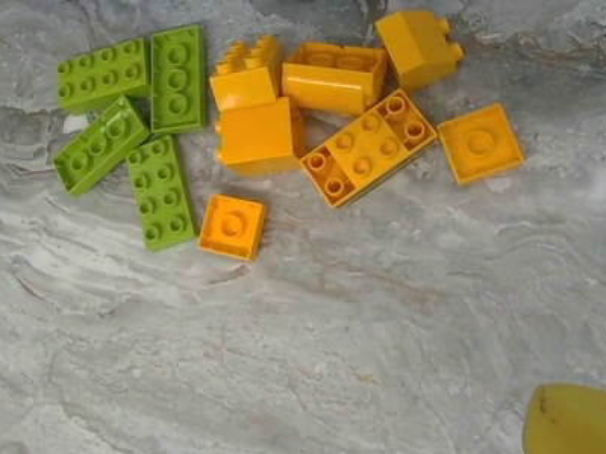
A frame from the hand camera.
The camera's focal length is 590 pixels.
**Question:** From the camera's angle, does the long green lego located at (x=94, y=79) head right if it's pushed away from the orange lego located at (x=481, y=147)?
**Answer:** no

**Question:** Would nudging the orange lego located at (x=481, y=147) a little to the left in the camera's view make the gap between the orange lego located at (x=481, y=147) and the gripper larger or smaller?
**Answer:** smaller

